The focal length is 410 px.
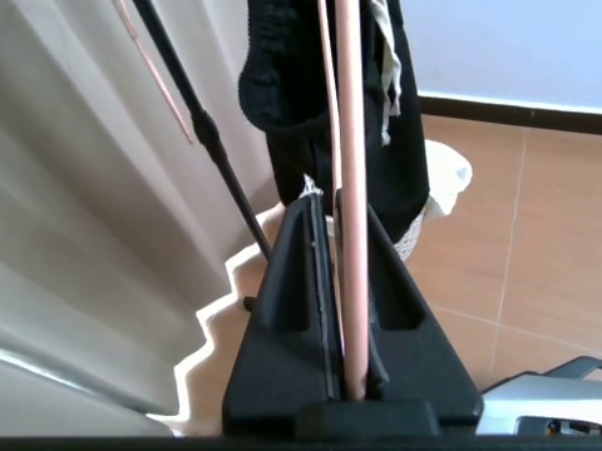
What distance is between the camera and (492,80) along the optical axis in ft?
4.93

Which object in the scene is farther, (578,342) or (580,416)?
(578,342)

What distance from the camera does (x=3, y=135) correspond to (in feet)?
2.04

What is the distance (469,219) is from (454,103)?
0.53m

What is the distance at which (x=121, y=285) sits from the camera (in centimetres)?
90.1

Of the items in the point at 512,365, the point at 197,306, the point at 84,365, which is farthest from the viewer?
the point at 197,306

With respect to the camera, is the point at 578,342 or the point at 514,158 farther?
the point at 514,158

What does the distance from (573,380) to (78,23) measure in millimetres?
1134

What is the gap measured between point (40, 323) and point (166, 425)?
22.59 inches

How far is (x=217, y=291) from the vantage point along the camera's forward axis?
1333 millimetres

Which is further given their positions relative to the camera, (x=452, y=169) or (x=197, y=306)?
(x=197, y=306)

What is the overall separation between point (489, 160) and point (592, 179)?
325mm

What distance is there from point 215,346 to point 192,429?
235 millimetres

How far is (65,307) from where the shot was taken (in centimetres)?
80.6

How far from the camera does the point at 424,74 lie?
1585 mm

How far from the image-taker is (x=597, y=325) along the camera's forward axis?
1104 mm

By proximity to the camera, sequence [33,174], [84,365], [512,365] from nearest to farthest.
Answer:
[33,174] < [84,365] < [512,365]

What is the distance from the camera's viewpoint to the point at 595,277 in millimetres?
1180

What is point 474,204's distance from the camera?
139.2cm

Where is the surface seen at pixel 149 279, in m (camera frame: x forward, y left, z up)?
(1.021, 0.378, -0.136)

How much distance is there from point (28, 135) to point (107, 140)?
13.7 cm

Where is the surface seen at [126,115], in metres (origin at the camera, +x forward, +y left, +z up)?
(0.844, 0.363, 0.228)

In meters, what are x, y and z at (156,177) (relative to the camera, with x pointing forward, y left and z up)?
(0.941, 0.334, 0.112)
